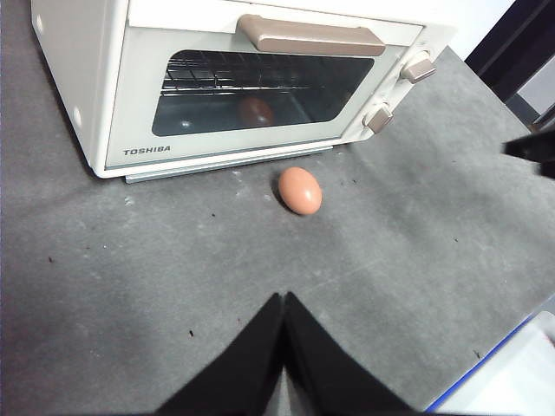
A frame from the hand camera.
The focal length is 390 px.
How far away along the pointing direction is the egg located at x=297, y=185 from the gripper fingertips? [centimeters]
31 cm
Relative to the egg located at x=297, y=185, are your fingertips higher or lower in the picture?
Lower
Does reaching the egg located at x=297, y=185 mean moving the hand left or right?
Right
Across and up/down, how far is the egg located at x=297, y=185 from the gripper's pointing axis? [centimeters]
Right by 1 cm, then down by 6 cm
